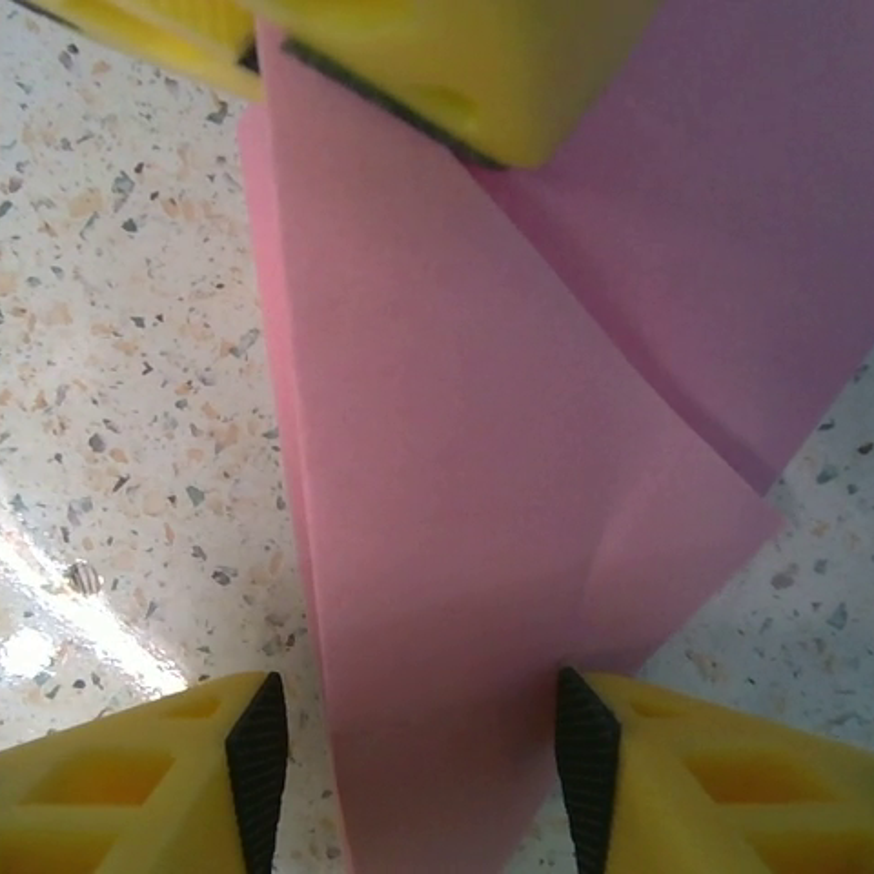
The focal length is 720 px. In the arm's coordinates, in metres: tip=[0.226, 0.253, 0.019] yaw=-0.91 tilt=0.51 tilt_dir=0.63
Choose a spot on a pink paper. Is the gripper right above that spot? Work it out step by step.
Pink paper: at (508, 510)
Going straight down, the gripper lands at: (421, 689)
Gap right in the image: about 0.012 m
Gap up in the image: about 0.025 m
Image right, in the arm's axes = (cos(yaw), sin(yaw)) = (cos(-0.91), sin(-0.91)) = (0.614, -0.790)
Image up, in the arm's axes = (-sin(yaw), cos(yaw)) = (0.790, 0.614)
Move = gap right * image right + gap up * image up = 0.012 * (0.614, -0.790) + 0.025 * (0.790, 0.614) = (0.027, 0.006) m
Target = tip + move = (0.226, 0.253) + (0.027, 0.006) = (0.253, 0.259) m
Length of the move = sqrt(0.027^2 + 0.006^2) = 0.028 m
Lined up (within 0.02 m)? 0.028 >= 0.02, so no
